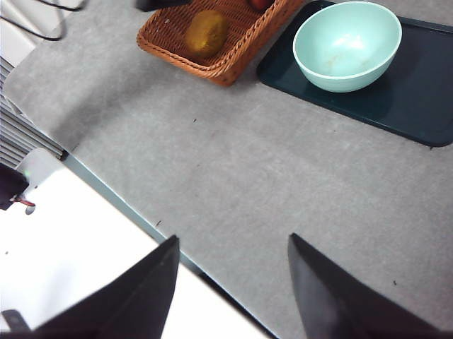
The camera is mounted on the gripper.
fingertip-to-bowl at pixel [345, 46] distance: 38.7cm
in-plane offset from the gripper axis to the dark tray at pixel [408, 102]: 20.3cm to the right, then 0.9cm up
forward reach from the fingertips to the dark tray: 27.0cm
